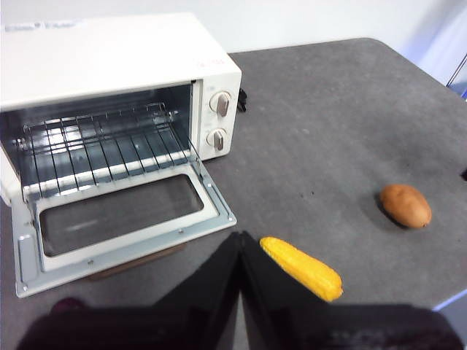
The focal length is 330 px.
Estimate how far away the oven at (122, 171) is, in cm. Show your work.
Real span ≈ 38.3 cm
Endpoints: (113, 18), (129, 263)
Span in pixels = √((129 − 113)² + (263 − 18)²) = 246 px
Distance = focal length × real span / span in pixels = 330 × 38.3 / 246 = 51.4 cm
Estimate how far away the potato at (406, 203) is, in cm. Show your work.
Real span ≈ 6.9 cm
Endpoints: (393, 221), (418, 190)
Span in pixels = √((418 − 393)² + (221 − 190)²) = 40 px
Distance = focal length × real span / span in pixels = 330 × 6.9 / 40 = 56.9 cm
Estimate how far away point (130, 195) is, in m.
0.566
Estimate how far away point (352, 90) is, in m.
0.884
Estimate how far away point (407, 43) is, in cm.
128.5
